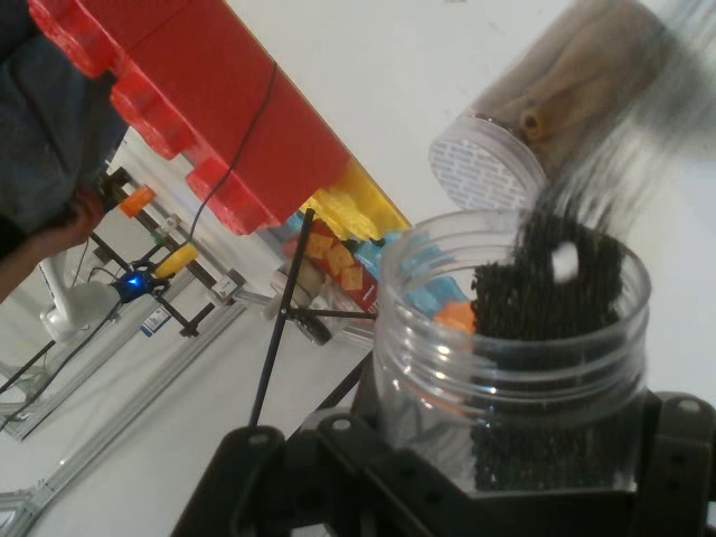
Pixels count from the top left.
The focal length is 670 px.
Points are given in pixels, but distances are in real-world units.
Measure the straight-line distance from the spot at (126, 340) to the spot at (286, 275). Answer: 243.8 cm.
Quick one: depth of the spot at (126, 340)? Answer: 333.8 cm.
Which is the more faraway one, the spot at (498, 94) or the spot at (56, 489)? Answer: The spot at (56, 489).
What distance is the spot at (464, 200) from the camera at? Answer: 35.4 cm.
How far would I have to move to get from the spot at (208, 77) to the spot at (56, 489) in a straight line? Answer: 220.4 cm.
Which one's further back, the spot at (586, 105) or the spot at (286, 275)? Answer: The spot at (286, 275).
